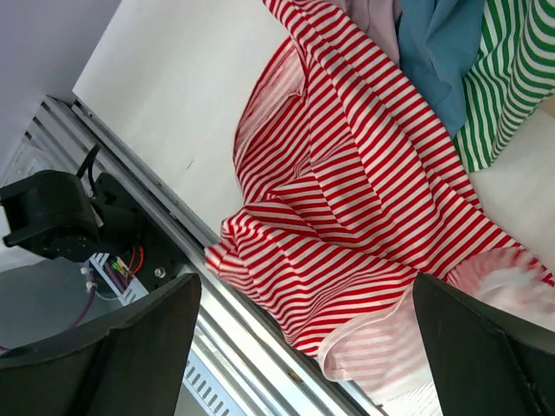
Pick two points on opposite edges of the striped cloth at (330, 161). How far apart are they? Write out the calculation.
Real size ≈ 22.0 cm
Edge pixels: (221, 231), (425, 102)
Size in pixels = √((425 − 221)² + (231 − 102)²) = 241 px
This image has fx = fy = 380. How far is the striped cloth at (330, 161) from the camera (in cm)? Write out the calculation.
Depth = focal length × real size / size in pixels = 380 × 22.0 / 241 = 34.7 cm
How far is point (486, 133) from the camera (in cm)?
31.9
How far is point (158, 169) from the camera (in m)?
0.504
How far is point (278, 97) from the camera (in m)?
0.428
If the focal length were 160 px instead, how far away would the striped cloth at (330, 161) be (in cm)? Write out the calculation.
Depth = focal length × real size / size in pixels = 160 × 22.0 / 241 = 14.6 cm
